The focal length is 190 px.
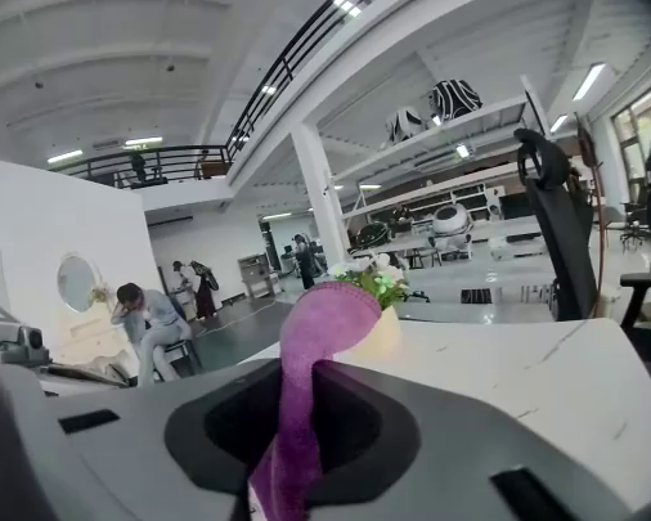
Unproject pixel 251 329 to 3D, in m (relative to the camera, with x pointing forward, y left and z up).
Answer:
(2.758, 1.131, -1.086)

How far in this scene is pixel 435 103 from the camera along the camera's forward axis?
1.196 metres

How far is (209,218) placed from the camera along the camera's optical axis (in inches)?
168.34

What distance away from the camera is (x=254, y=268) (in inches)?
187.19

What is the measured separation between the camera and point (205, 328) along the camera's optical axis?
310.5 centimetres

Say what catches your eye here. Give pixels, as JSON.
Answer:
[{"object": "cloth", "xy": [309, 363]}]

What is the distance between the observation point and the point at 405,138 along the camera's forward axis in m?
1.470

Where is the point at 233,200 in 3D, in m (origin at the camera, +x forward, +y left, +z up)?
(4.053, 2.098, 1.418)

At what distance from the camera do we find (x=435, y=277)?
1918 mm

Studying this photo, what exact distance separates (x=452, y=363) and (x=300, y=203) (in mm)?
5577

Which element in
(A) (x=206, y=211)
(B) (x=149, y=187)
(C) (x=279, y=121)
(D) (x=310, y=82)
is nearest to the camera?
(D) (x=310, y=82)

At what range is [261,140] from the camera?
2530 millimetres

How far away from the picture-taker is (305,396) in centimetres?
8.3

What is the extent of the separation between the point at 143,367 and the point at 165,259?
347.1 cm

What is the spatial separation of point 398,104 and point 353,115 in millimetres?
686

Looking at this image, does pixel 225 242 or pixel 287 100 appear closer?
pixel 287 100

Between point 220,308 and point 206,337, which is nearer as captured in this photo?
point 206,337

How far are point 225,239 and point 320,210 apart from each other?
136.14 inches
